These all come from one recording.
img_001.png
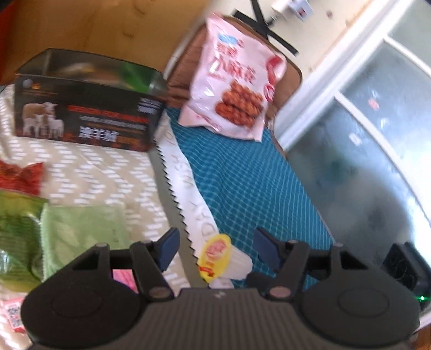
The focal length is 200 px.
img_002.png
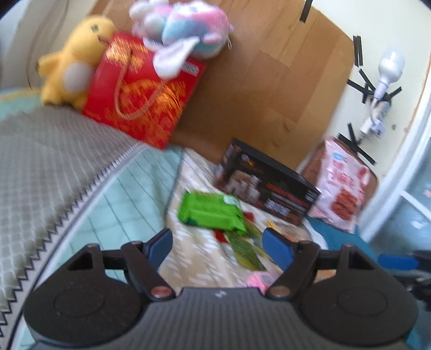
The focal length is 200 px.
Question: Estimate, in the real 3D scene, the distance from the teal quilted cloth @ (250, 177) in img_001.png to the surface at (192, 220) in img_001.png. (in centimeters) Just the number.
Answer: 16.2

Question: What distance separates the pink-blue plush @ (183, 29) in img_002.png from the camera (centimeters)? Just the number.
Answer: 26.6

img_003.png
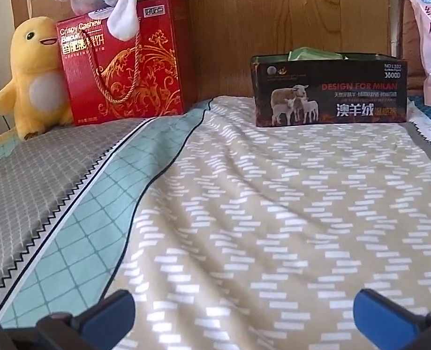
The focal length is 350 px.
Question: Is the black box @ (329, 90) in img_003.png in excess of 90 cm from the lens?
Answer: no

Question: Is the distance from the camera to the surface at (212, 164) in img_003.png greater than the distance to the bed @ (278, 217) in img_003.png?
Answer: yes

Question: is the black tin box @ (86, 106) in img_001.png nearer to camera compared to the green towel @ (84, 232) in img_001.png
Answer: no

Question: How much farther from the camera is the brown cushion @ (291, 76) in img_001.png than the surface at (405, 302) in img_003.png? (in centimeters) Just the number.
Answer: 34.3

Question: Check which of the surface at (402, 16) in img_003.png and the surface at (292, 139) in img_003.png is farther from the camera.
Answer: surface at (402, 16) in img_003.png

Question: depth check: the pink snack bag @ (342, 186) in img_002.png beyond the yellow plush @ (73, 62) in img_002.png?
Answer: yes

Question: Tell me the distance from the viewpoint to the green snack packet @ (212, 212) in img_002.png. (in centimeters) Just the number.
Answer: 23.0

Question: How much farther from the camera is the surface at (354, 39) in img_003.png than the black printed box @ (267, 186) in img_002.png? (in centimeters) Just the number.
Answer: 20.4

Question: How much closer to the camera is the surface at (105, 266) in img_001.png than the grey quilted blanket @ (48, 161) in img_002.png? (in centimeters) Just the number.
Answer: 9.9

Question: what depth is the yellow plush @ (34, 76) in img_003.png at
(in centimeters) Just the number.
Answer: 54.1

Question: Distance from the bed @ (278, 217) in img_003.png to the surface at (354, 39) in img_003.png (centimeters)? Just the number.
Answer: 45.8

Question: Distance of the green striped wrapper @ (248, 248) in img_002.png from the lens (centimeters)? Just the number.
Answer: 22.4

